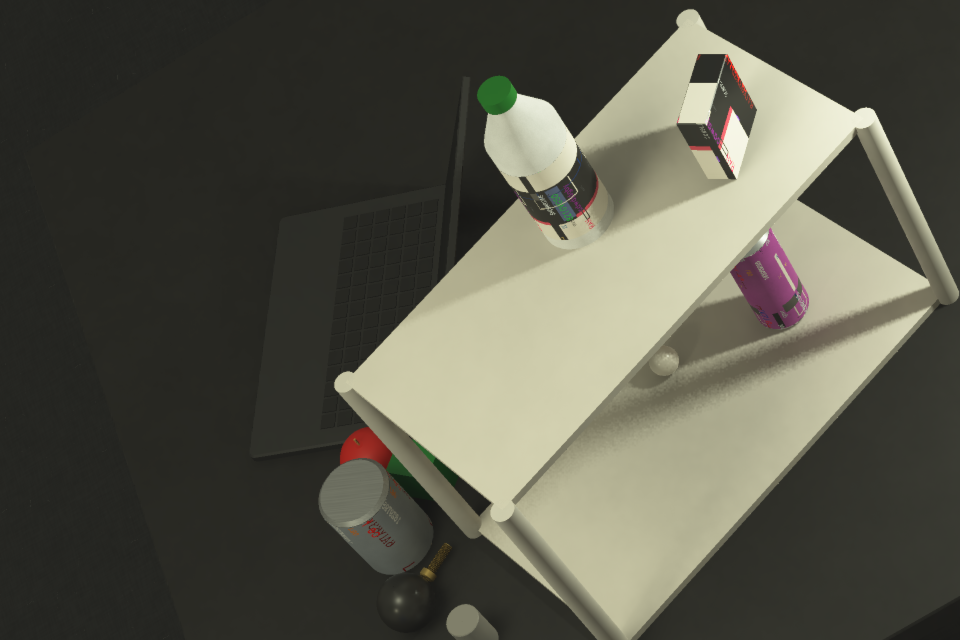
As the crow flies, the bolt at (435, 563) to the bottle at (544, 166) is 0.49 meters.
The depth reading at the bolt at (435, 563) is 2.32 meters.
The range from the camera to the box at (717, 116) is 2.02 meters.
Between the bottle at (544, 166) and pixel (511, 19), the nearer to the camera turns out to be the bottle at (544, 166).
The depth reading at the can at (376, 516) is 2.26 meters.
